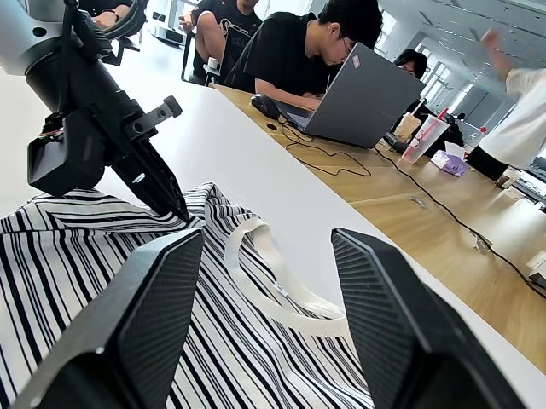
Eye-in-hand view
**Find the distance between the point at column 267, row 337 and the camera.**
Roughly 21.2 centimeters from the viewpoint.

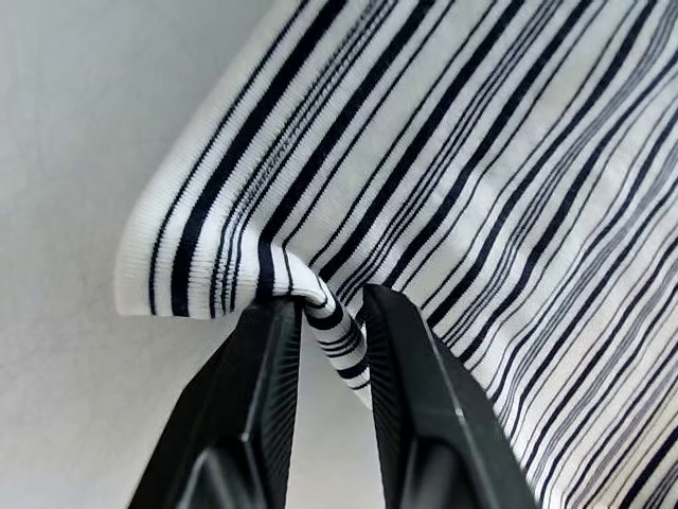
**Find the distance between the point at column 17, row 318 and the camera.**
Roughly 8.8 centimeters from the viewpoint.

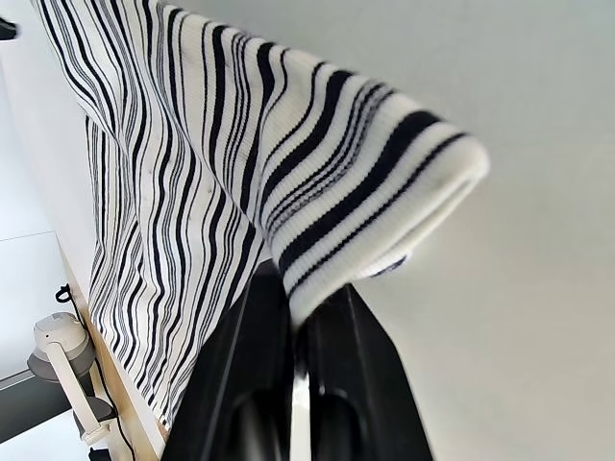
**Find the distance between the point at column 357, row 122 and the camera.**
Roughly 6.4 centimeters from the viewpoint.

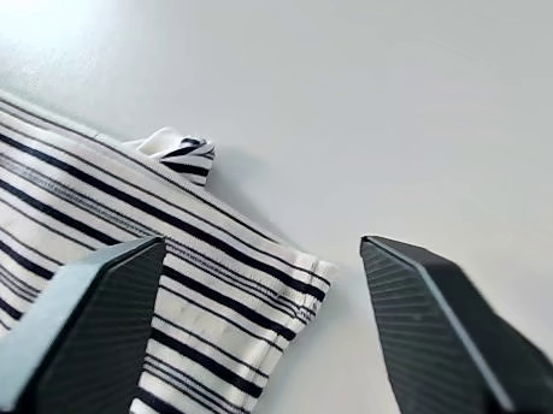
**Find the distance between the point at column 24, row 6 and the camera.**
Roughly 23.2 centimeters from the viewpoint.

